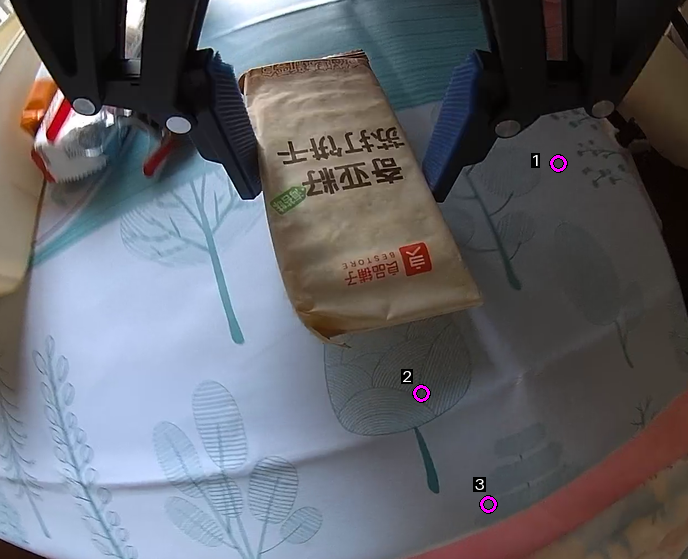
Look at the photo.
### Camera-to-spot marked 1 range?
The spot marked 1 sits about 13.6 cm away.

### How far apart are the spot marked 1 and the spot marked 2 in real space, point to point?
~12.5 cm

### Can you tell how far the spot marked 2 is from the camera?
About 12.2 cm from the camera.

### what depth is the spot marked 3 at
The depth is 11.1 cm.

